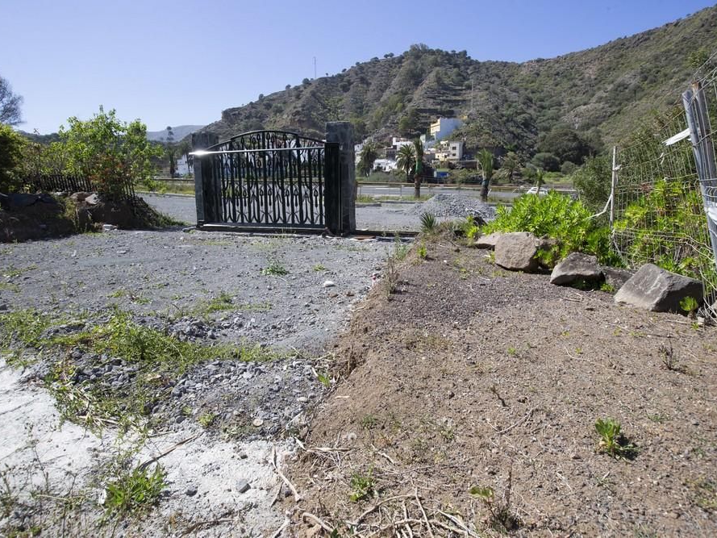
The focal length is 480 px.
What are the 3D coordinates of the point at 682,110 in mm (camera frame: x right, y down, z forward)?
(2984, -1462, 4382)

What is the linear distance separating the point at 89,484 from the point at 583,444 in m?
2.20

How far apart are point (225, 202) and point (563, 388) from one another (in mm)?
9350

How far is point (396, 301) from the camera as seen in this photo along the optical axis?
3953mm

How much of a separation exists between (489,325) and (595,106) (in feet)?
245

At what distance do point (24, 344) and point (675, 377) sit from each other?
4.41 meters

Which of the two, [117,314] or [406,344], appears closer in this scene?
[406,344]

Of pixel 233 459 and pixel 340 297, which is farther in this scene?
pixel 340 297

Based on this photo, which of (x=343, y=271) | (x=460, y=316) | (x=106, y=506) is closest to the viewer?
(x=106, y=506)

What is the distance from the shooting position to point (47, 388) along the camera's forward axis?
315 cm

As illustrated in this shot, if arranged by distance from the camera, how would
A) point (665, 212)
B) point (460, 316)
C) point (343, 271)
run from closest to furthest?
point (460, 316), point (665, 212), point (343, 271)

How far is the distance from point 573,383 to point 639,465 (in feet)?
2.21

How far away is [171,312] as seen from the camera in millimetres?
4273

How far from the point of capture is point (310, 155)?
9.55m

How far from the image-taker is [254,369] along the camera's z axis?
321 centimetres

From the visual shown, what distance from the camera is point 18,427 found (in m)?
2.76

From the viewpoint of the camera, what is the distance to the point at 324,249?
770cm

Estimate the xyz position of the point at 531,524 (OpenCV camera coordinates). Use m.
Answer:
(0.58, 0.86, 1.61)

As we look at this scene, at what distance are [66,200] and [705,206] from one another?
1156 centimetres

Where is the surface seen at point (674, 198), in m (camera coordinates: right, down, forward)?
(2.87, -0.64, 4.32)

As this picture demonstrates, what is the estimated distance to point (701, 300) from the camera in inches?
139

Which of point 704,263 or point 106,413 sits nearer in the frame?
point 106,413

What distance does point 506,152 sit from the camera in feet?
223
